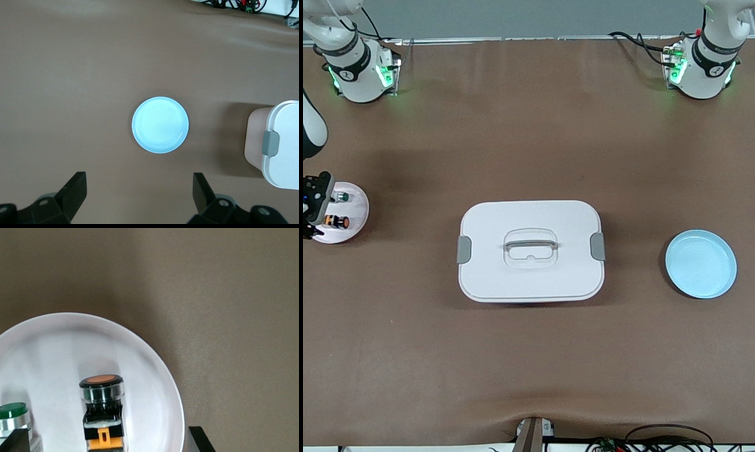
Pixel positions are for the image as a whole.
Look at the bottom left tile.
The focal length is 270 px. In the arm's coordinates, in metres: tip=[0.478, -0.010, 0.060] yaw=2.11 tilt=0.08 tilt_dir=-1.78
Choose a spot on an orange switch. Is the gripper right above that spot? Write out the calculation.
Orange switch: pixel (104, 422)
Spot straight below the gripper: (113, 411)
Error right in the image ~ -0.006 m
Error up in the image ~ -0.007 m
Image right, in the arm's axes = (cos(yaw), sin(yaw)) = (cos(2.11), sin(2.11)) = (-0.513, 0.858)
Image up, in the arm's axes = (-sin(yaw), cos(yaw)) = (-0.858, -0.513)
Move = error right * image right + error up * image up = -0.006 * (-0.513, 0.858) + (-0.007) * (-0.858, -0.513) = (0.009, -0.002) m
Target = tip + move = (0.478, -0.010) + (0.009, -0.002) = (0.487, -0.012) m
Length of the move = sqrt(0.009**2 + (-0.002)**2) = 0.009 m
Lined up (within 0.02 m)? 0.009 < 0.02, so yes
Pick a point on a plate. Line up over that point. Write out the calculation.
Plate: pixel (69, 326)
Spot straight below the gripper: (113, 411)
Error right in the image ~ -0.038 m
Error up in the image ~ 0.063 m
Image right, in the arm's axes = (cos(yaw), sin(yaw)) = (cos(2.11), sin(2.11)) = (-0.513, 0.858)
Image up, in the arm's axes = (-sin(yaw), cos(yaw)) = (-0.858, -0.513)
Move = error right * image right + error up * image up = -0.038 * (-0.513, 0.858) + 0.063 * (-0.858, -0.513) = (-0.035, -0.065) m
Target = tip + move = (0.478, -0.010) + (-0.035, -0.065) = (0.443, -0.075) m
Length of the move = sqrt((-0.035)**2 + (-0.065)**2) = 0.074 m
Lined up to begin with (within 0.02 m)? 0.074 >= 0.02, so no
